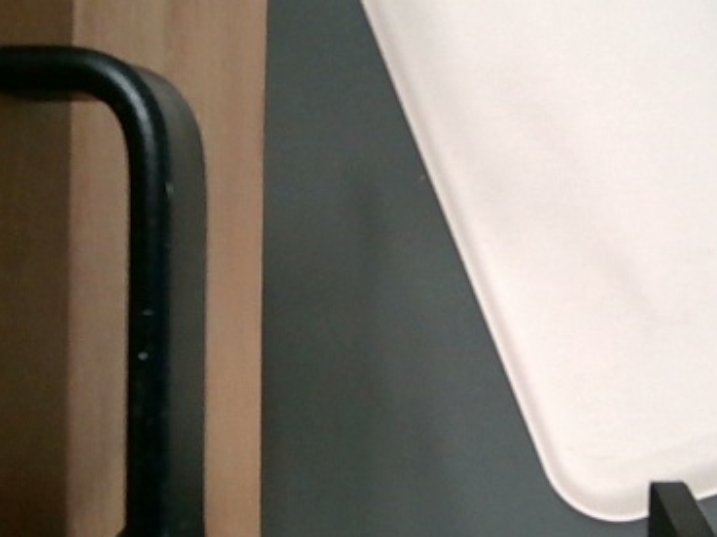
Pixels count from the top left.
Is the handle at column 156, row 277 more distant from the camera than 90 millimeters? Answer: Yep.
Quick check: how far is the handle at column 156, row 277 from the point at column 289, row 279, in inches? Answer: 11.4 inches.
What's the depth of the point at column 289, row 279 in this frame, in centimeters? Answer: 40.7 centimeters.
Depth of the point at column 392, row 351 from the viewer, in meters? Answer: 0.392 meters.
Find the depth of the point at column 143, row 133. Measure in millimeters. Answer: 119 millimeters.
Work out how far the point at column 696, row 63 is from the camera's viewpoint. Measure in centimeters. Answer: 33.5 centimeters.
